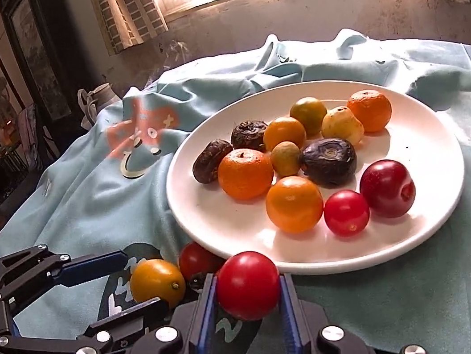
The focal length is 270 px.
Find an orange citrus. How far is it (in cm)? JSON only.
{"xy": [294, 202], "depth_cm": 16.9}
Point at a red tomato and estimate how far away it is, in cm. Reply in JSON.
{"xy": [247, 281], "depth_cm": 10.8}
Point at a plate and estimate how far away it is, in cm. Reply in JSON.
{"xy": [415, 138], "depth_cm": 21.9}
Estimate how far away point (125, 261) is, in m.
0.193
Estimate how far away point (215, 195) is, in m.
0.238
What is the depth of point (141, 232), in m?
0.234
